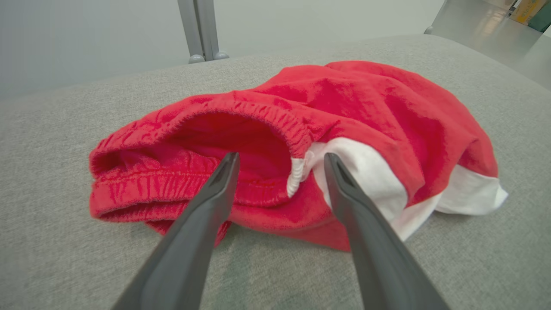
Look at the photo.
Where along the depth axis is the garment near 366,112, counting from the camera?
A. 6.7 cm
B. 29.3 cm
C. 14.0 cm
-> C. 14.0 cm
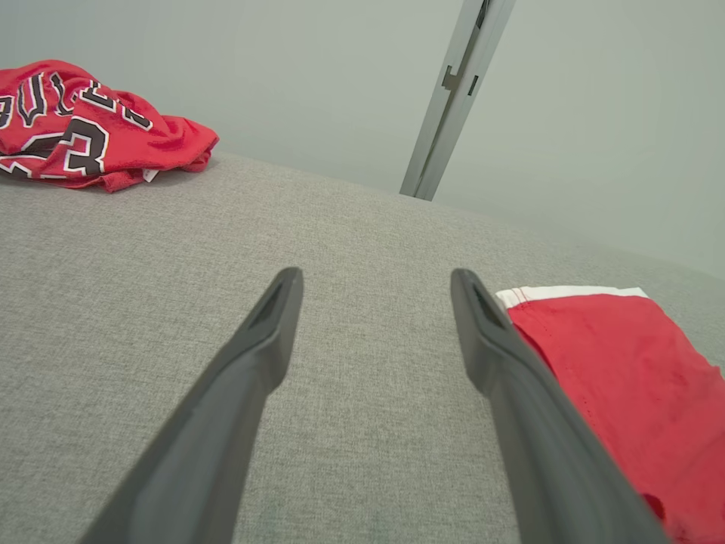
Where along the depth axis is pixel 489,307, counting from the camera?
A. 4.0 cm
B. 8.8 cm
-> B. 8.8 cm
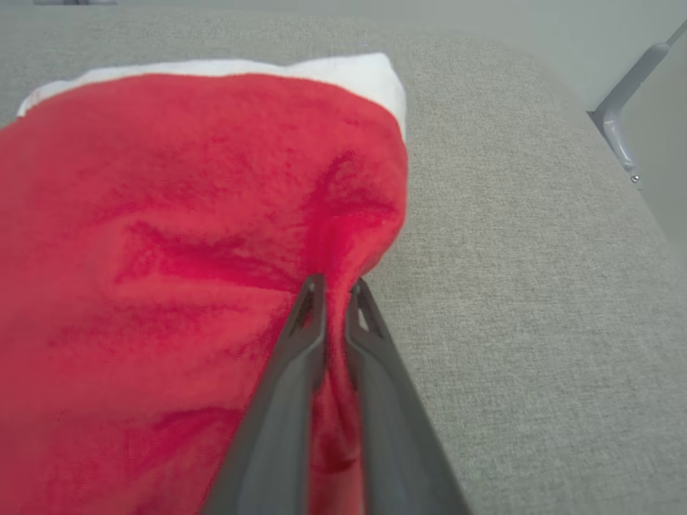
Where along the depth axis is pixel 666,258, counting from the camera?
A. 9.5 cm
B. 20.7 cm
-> B. 20.7 cm
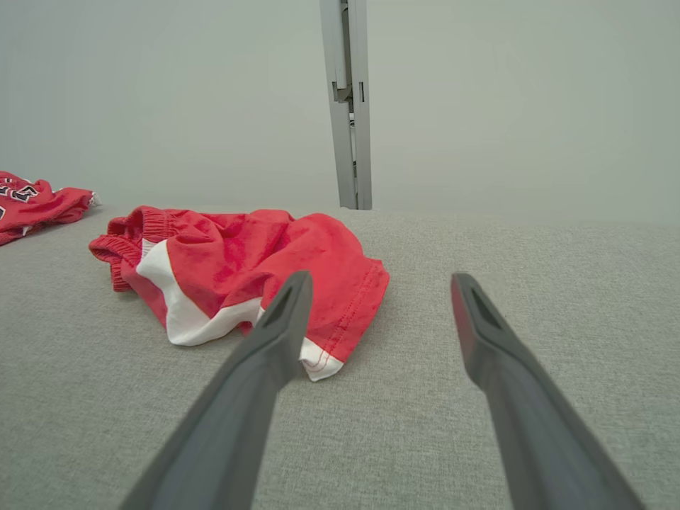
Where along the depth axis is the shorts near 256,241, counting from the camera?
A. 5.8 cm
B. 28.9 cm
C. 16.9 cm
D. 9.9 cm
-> B. 28.9 cm
